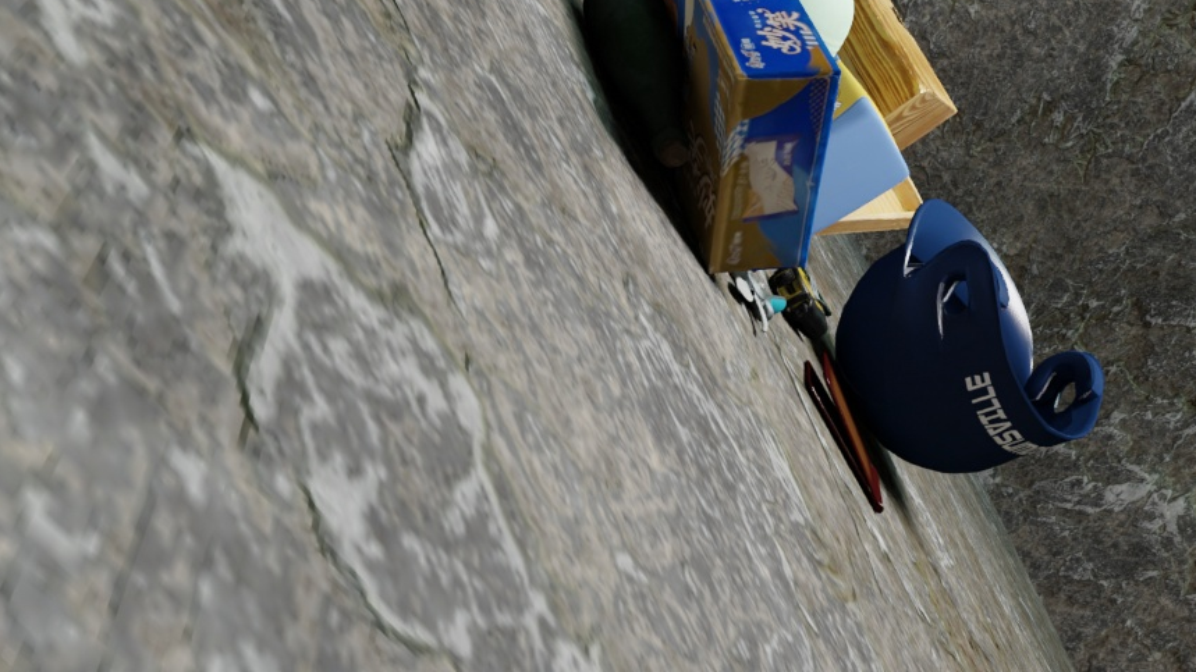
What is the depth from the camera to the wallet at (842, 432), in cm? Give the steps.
Edge pixels: (810, 361), (876, 513)
Real size across the line of sight: about 13.2 cm
Size in the image = sqrt((876 - 810)^2 + (513 - 361)^2) = 166 px
Focal length: about 1280 px
Distance = focal length * real size / size in the image = 1280 * 13.2 / 166 = 101.8 cm
